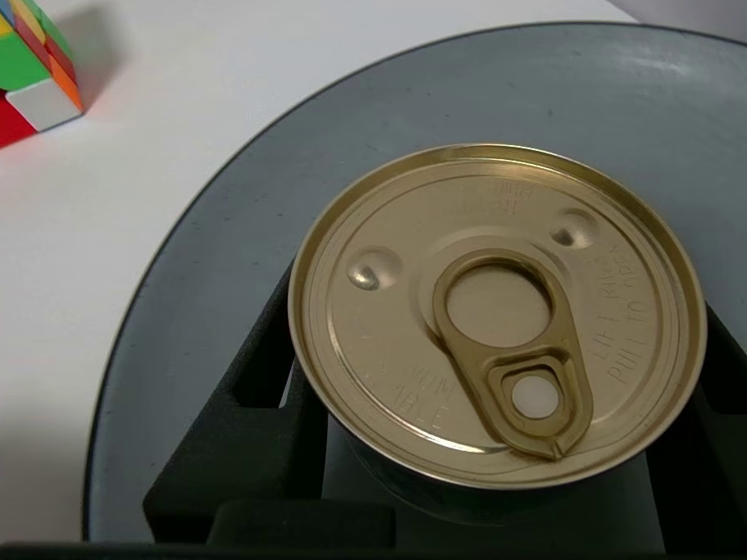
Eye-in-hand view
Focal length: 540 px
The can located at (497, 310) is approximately 2.8 inches in width.
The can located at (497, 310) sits 3.7 inches from the camera.
